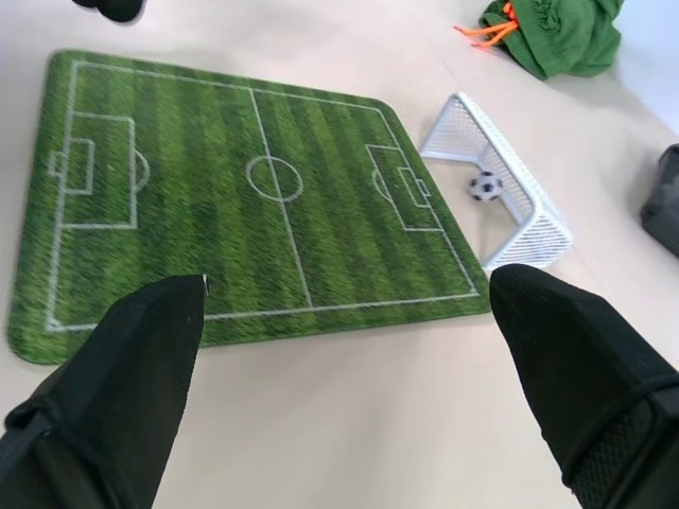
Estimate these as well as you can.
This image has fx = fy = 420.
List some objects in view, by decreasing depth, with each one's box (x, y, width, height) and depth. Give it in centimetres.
- green cloth bag: [480, 0, 143, 80], 54.7 cm
- dark gray object: [641, 144, 38, 113], 37.3 cm
- white toy soccer goal: [421, 93, 151, 177], 32.4 cm
- small soccer ball: [469, 171, 34, 32], 32.0 cm
- green soccer field mat: [8, 51, 481, 313], 24.1 cm

